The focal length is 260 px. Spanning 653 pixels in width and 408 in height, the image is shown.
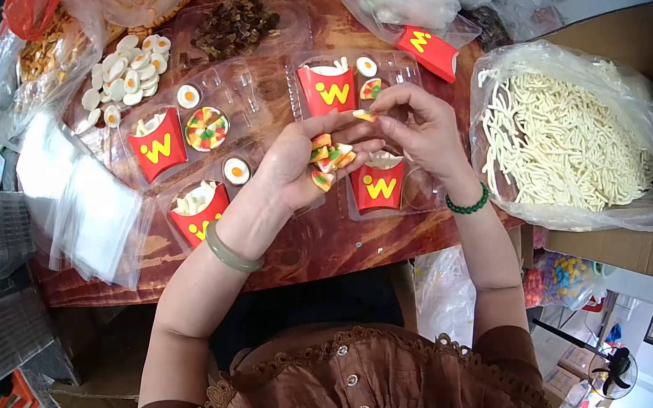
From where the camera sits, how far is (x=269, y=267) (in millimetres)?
337

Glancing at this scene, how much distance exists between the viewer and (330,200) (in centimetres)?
35.0

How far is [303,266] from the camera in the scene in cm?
34.9

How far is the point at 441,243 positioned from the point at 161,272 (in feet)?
1.449

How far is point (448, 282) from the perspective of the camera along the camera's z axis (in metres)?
0.693

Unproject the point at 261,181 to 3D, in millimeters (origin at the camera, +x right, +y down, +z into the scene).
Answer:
(-60, -21, 235)

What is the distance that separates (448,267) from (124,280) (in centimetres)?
79.7

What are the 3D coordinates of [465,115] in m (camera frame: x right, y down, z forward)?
(0.249, -0.163, 0.399)

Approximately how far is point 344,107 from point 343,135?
0.204 ft

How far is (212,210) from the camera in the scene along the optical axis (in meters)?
0.286

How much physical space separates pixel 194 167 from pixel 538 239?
1.532 meters

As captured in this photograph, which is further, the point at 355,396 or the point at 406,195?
the point at 406,195

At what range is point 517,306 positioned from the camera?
0.256 m

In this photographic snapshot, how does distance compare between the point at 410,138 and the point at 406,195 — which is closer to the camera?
the point at 410,138

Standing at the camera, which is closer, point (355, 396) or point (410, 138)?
point (355, 396)

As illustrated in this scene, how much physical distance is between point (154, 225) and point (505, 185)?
2.006 feet

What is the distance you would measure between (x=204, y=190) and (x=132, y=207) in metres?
0.116

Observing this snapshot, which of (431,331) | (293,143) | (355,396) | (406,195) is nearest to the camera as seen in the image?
(355,396)

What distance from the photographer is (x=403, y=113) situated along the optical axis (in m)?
0.284

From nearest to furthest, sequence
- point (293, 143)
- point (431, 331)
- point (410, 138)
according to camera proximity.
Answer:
point (293, 143) < point (410, 138) < point (431, 331)

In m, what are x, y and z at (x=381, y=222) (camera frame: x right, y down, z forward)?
(0.081, 0.026, 0.374)

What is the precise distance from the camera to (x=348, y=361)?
206mm

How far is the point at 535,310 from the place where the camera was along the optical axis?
1.430 m
